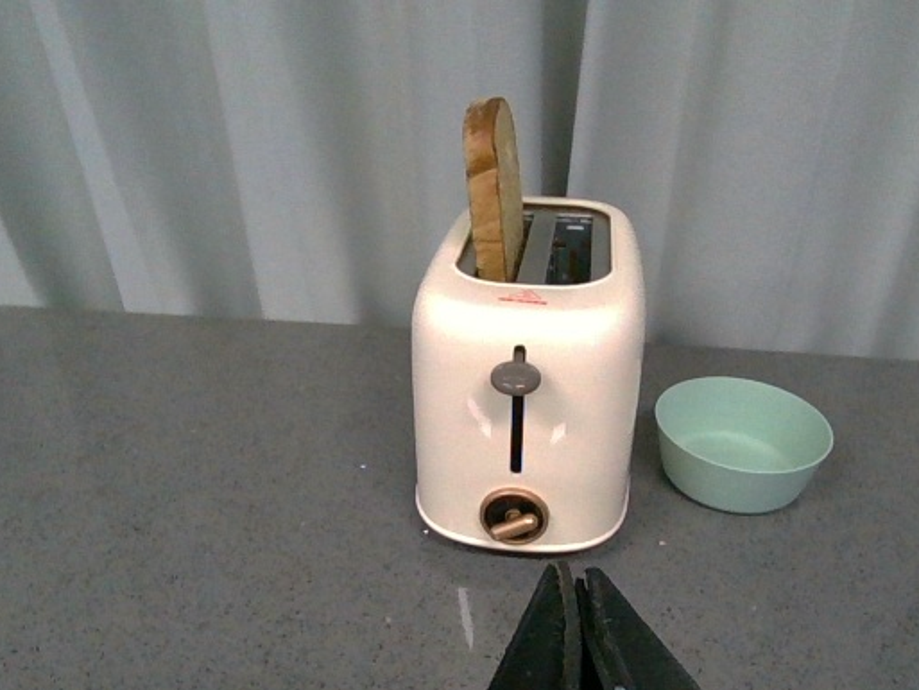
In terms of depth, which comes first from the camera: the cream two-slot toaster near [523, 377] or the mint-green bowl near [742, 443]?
the cream two-slot toaster

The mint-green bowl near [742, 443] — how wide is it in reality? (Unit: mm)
115 millimeters

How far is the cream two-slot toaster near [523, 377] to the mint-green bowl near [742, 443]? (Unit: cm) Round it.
27 centimeters

